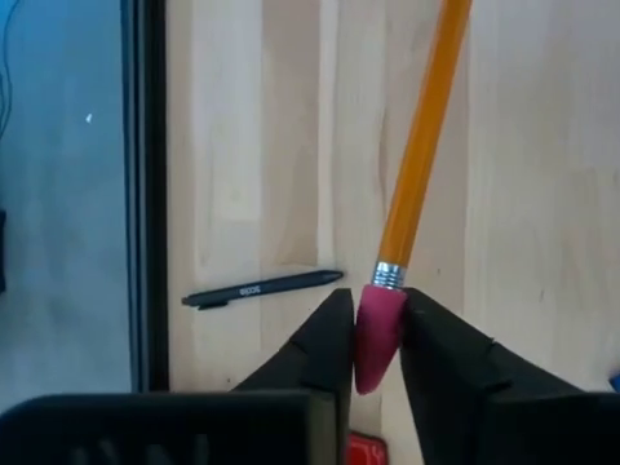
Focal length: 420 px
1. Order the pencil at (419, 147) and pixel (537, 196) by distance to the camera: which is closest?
pencil at (419, 147)
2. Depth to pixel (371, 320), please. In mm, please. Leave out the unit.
97
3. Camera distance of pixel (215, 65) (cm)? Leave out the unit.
31.9
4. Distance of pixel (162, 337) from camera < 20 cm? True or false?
False.
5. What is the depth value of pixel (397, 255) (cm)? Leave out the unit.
10.1
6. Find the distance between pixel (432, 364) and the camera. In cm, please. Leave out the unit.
7.1
